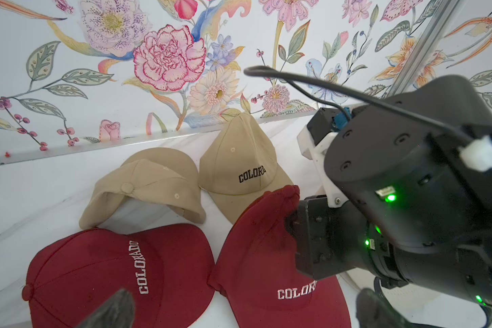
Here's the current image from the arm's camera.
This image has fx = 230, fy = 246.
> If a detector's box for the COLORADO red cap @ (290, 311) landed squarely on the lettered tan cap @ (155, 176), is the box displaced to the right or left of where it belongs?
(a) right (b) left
b
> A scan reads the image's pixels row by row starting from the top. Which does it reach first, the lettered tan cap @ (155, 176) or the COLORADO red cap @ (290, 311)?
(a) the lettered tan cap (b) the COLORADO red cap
a
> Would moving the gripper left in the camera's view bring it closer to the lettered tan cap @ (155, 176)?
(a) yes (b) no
a
